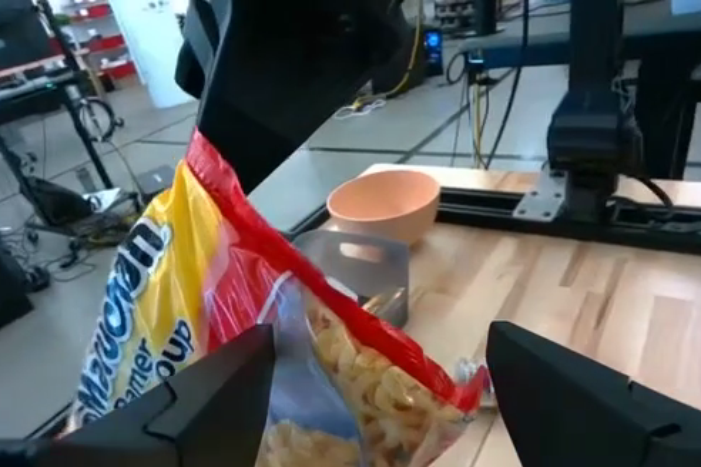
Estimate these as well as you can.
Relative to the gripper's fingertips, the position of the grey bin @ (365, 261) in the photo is higher.
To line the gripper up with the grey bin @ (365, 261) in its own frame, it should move 1.8 centimeters to the right and 12.5 centimeters down.
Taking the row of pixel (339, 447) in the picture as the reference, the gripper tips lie above it.
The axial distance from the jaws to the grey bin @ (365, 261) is 39.8 centimeters.
